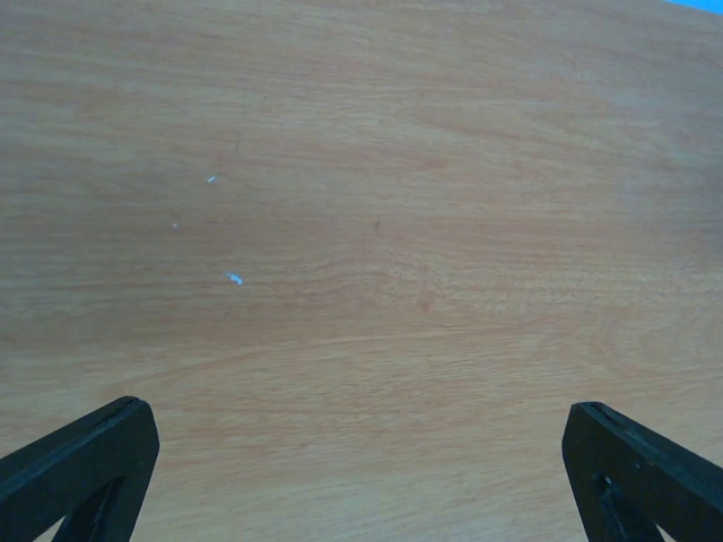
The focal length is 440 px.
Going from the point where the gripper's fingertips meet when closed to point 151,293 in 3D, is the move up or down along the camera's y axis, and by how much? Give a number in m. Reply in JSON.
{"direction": "up", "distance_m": 0.021}

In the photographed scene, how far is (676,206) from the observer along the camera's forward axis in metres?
0.363

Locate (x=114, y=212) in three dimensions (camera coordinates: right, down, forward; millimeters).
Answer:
(-127, -29, 229)

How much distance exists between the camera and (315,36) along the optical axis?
0.309 metres

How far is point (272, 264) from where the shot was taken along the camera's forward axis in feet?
0.804

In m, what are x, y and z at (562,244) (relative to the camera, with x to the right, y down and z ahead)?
(0.145, -0.016, 0.312)

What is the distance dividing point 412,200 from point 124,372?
190 millimetres

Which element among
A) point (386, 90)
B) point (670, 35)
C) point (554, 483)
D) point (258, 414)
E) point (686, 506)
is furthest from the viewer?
point (670, 35)

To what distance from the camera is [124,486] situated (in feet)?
0.275

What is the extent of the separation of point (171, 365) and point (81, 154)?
0.124 m

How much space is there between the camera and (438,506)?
228 mm

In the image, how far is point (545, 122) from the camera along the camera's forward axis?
35.0 cm

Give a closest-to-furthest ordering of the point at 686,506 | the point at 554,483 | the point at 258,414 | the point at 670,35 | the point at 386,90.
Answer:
1. the point at 686,506
2. the point at 258,414
3. the point at 554,483
4. the point at 386,90
5. the point at 670,35

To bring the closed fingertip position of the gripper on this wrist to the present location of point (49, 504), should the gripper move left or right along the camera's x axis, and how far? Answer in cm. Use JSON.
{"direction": "left", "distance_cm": 4.6}

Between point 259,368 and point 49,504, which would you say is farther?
point 259,368

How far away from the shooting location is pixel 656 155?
1.240 feet

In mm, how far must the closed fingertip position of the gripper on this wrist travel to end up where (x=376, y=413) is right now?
146

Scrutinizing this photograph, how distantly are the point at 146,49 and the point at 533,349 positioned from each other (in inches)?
11.89

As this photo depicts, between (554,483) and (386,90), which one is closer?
(554,483)

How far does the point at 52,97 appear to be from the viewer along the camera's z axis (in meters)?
0.239

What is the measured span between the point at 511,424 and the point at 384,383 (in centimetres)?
8.1

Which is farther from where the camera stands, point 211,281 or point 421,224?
point 421,224

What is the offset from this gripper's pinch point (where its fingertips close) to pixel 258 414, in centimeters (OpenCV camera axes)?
(-5.0, 3.9, 12.2)

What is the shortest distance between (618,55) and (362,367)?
0.390m

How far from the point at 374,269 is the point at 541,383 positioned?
125 millimetres

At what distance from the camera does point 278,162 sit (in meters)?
0.267

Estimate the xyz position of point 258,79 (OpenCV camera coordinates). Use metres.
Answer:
(-0.064, -0.121, 0.283)
